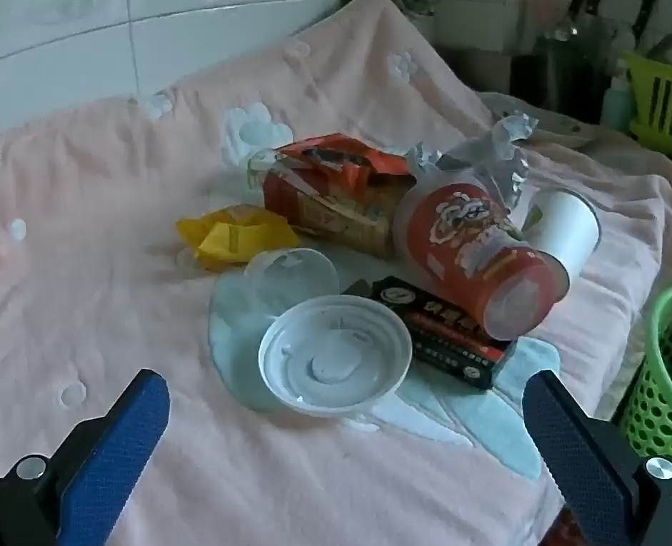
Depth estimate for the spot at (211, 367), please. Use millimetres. Looks like 285 mm.
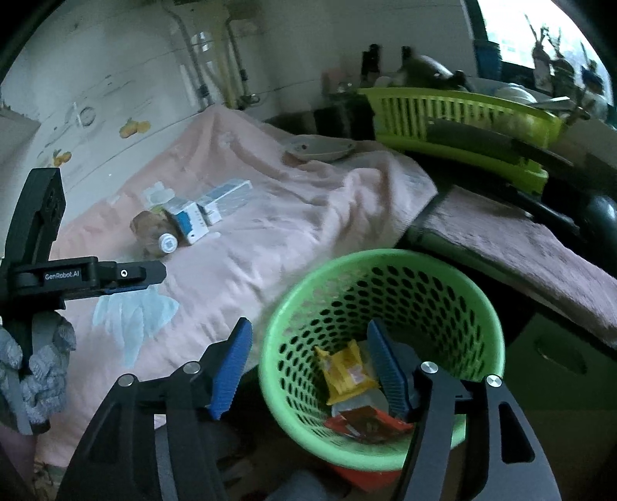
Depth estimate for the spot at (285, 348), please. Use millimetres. Looks like 276 mm.
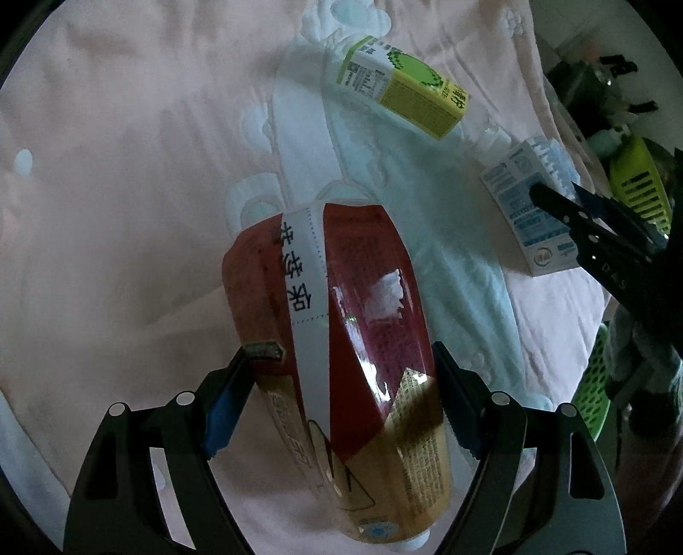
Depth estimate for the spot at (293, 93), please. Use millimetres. Looks like 168 mm.
